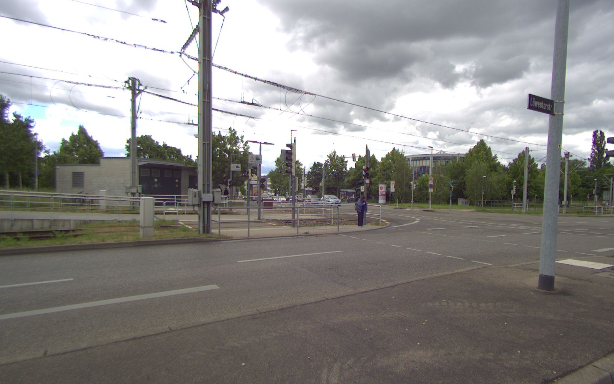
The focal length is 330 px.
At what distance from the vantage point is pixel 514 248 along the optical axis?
9562 mm

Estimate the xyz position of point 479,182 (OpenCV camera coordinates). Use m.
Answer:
(28.41, -1.45, 54.40)

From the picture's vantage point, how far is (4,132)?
25.3m

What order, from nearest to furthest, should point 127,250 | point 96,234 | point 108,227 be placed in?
point 127,250 → point 96,234 → point 108,227

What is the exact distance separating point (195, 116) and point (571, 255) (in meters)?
11.4

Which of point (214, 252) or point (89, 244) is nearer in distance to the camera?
point (214, 252)

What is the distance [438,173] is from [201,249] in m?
53.9

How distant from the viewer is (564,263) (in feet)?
23.9

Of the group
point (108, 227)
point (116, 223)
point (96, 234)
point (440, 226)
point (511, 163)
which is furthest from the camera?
point (511, 163)

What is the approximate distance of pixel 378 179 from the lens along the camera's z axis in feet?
243

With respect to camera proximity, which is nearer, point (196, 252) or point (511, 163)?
point (196, 252)

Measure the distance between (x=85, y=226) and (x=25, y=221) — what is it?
2528mm

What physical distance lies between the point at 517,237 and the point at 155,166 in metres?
26.9

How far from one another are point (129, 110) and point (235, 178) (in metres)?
12.2

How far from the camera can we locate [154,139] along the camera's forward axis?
5105 cm

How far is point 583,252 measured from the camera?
356 inches

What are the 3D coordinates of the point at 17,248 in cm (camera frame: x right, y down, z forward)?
(-673, 127, 776)

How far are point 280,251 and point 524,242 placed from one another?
8.15 metres

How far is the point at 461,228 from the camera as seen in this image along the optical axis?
15251 millimetres

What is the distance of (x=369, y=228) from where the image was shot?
13.8 metres

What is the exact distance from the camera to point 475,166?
55121mm

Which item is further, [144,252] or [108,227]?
[108,227]

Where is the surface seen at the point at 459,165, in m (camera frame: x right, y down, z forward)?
(29.73, -4.95, 64.32)
